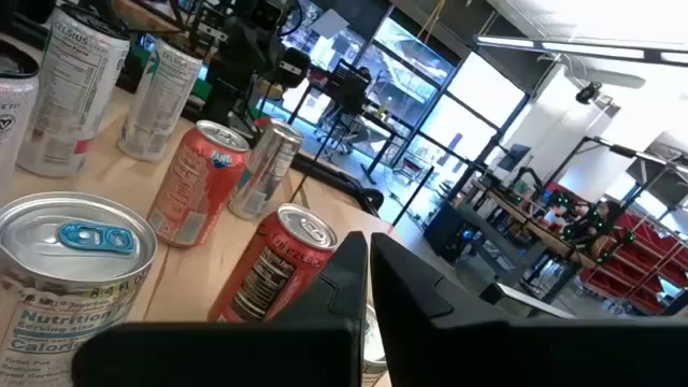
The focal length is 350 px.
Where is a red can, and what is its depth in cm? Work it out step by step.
Pixel: (209, 161)
Opposite edges: (168, 171), (227, 200)
Size in the image = √((227 − 168)² + (200 − 171)²) = 66 px
Physical size ≈ 6.1 cm
Distance from the camera = focal length × physical size ÷ size in the image = 350 × 6.1 ÷ 66 = 32.3 cm
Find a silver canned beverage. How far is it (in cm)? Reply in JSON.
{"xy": [77, 242], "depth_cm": 16.3}
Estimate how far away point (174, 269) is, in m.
0.311
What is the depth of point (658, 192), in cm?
303.9
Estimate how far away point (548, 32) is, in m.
4.060
